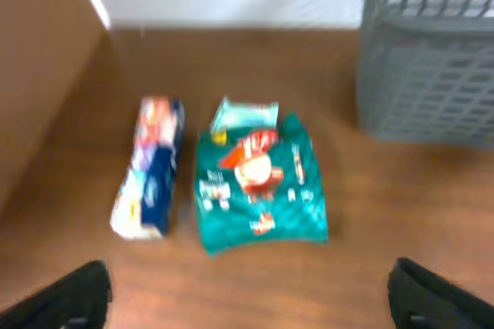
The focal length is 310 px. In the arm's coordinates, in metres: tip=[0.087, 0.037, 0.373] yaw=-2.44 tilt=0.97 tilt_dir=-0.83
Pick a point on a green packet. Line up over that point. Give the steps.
Green packet: at (260, 204)
Going straight down, the gripper lands at: (271, 325)
Offset right in the image ≈ -0.011 m
Offset up in the image ≈ 0.160 m
Image right, in the arm's axes = (cos(yaw), sin(yaw)) = (cos(-2.44), sin(-2.44)) = (-0.764, -0.645)
Image up, in the arm's axes = (-sin(yaw), cos(yaw)) = (0.645, -0.764)
Move = offset right · image right + offset up · image up = -0.011 · (-0.764, -0.645) + 0.160 · (0.645, -0.764) = (0.112, -0.115) m
Target = tip + move = (0.087, 0.037) + (0.112, -0.115) = (0.199, -0.078) m
Length of the move = √(0.112² + (-0.115)²) = 0.161 m
Lined up already (within 0.02 m)? 0.161 ≥ 0.02, so no
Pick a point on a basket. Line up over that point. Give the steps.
Basket: at (456, 76)
Going straight down, the gripper lands at: (271, 325)
Offset right in the image ≈ 0.248 m
Offset up in the image ≈ 0.280 m
Image right, in the arm's axes = (cos(yaw), sin(yaw)) = (cos(-2.44), sin(-2.44)) = (-0.764, -0.645)
Image up, in the arm's axes = (-sin(yaw), cos(yaw)) = (0.645, -0.764)
Move = offset right · image right + offset up · image up = 0.248 · (-0.764, -0.645) + 0.280 · (0.645, -0.764) = (-0.009, -0.374) m
Target = tip + move = (0.087, 0.037) + (-0.009, -0.374) = (0.078, -0.337) m
Length of the move = √((-0.009)² + (-0.374)²) = 0.374 m
Lined up already (within 0.02 m)? 0.374 ≥ 0.02, so no
